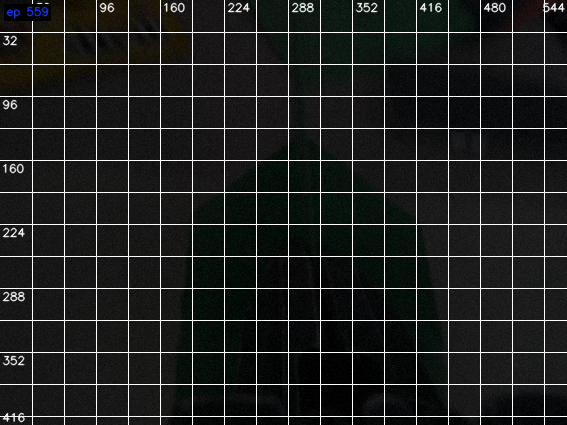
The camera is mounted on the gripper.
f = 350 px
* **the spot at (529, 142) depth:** 222mm
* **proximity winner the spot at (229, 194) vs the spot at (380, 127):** the spot at (229, 194)
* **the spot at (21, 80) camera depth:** 182mm
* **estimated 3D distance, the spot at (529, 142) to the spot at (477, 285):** 121mm
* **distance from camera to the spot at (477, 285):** 160mm
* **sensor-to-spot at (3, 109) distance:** 178mm
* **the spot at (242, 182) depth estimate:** 165mm
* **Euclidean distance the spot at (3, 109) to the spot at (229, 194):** 130mm
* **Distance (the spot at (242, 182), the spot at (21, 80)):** 133mm
